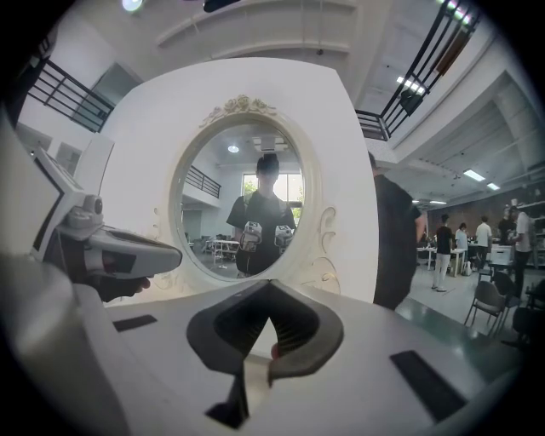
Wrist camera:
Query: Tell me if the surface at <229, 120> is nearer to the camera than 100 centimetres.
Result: Yes.
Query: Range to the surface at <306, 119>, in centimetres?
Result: 37.2 centimetres.
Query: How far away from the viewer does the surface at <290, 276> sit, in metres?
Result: 0.308 metres.
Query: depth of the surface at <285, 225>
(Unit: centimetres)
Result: 34.6 centimetres.
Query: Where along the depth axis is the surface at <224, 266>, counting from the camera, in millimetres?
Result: 353 millimetres.
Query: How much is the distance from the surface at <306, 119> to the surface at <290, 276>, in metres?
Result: 0.494 metres.
